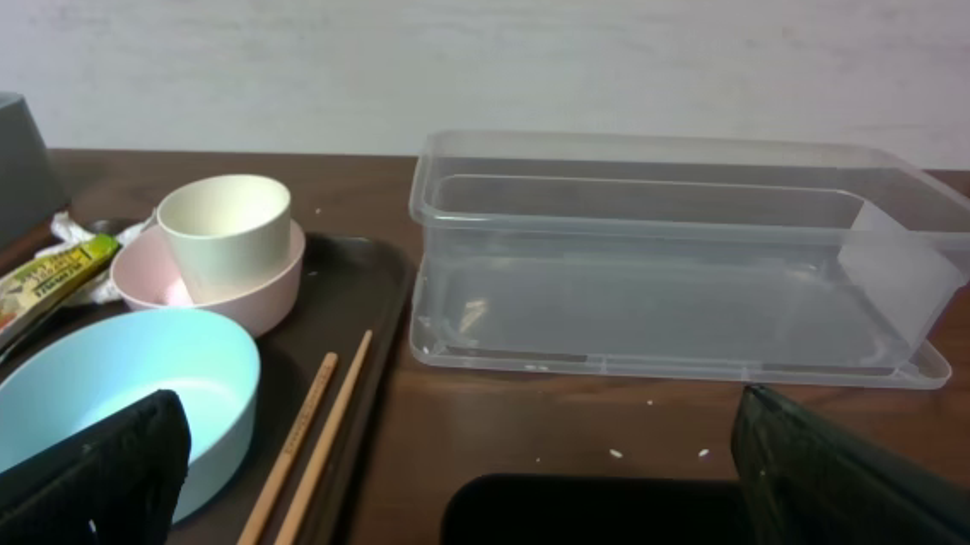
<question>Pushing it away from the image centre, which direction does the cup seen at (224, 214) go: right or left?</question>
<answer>Left</answer>
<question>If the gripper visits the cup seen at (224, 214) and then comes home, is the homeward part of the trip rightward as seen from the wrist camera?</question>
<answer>Yes</answer>
